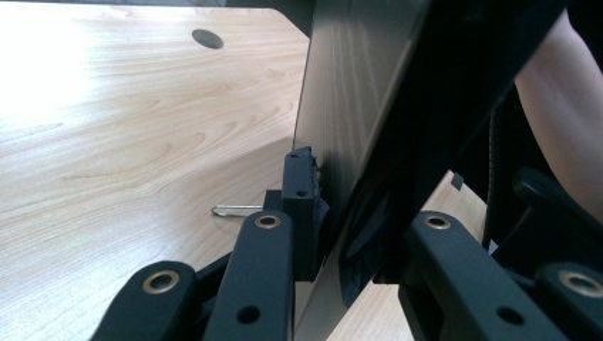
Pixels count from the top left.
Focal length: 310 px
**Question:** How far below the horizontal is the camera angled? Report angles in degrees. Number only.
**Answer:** 42

